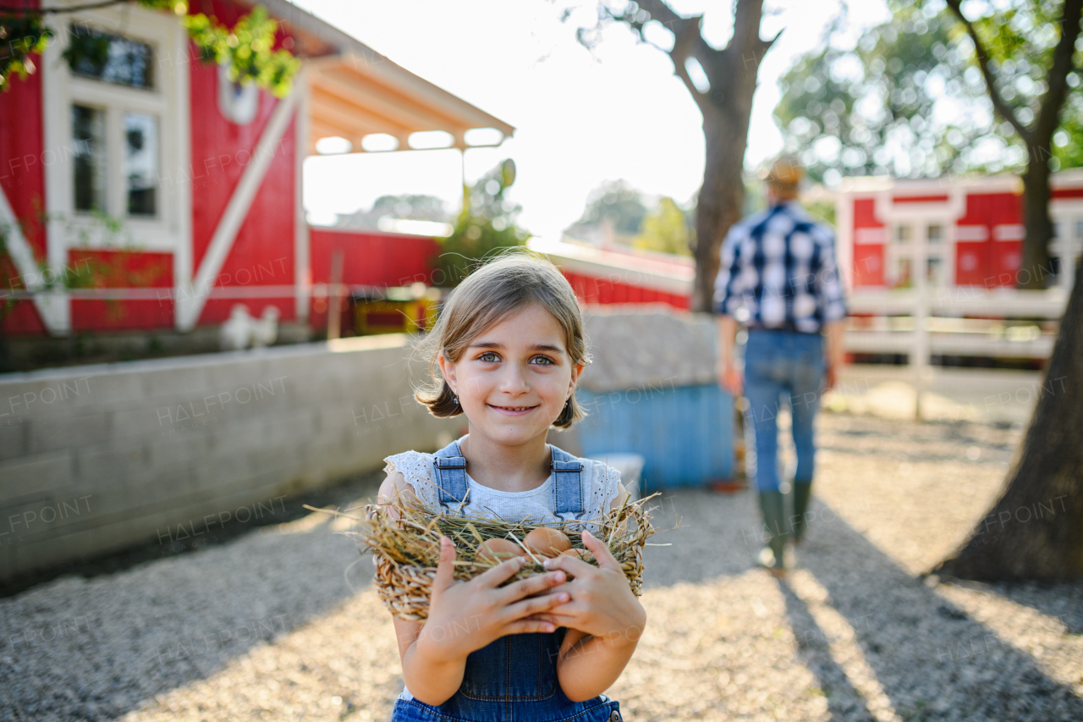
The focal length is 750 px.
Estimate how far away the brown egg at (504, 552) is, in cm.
139.9
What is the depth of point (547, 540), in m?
1.441
